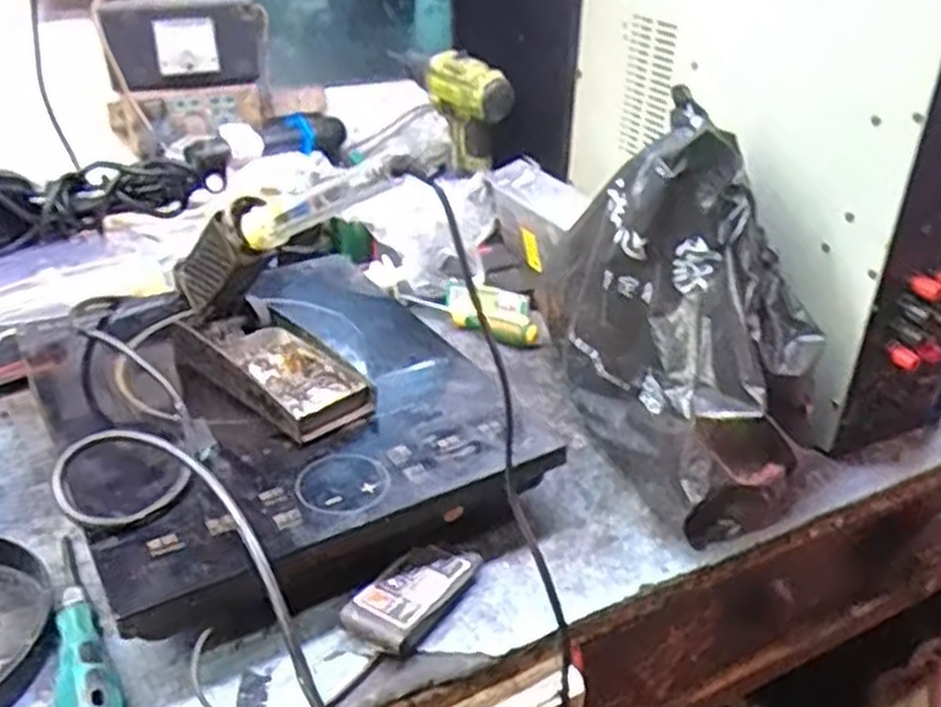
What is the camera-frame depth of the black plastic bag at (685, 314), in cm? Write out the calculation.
Opposite edges: (613, 176), (766, 521)
True size across the line of sight ~ 28.7 cm
Size in the image = sqrt((766 - 613)**2 + (521 - 176)**2) = 377 px
Focal length ~ 860 px
Distance from the camera = focal length * true size / size in the image = 860 * 28.7 / 377 = 65.5 cm
